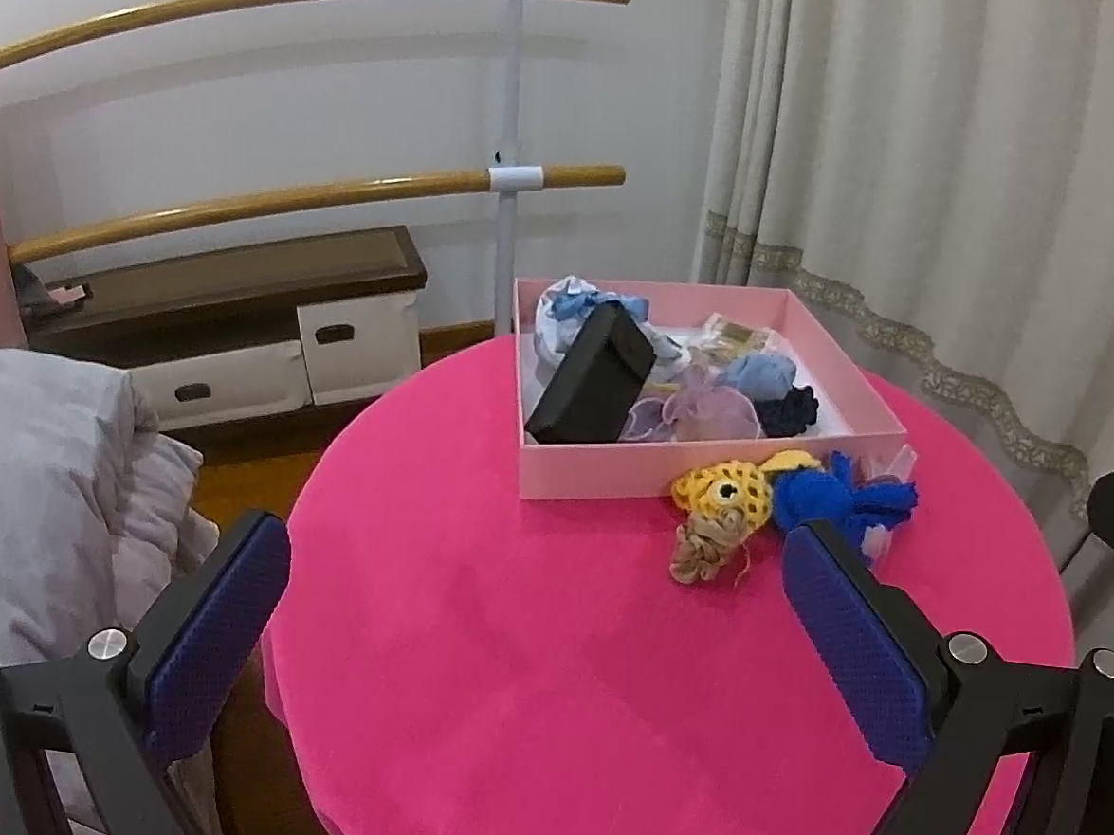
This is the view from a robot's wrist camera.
> How much is the width of the black case?
[A] 6.5 centimeters
[B] 9.4 centimeters
A
> dist the black case near (596, 383) to the pink box near (865, 408)?
[A] 45.9 centimeters
[B] 22.7 centimeters
[C] 92.8 centimeters
B
> Which is the more faraway one, the yellow crochet toy or the black case?
[A] the black case
[B] the yellow crochet toy
A
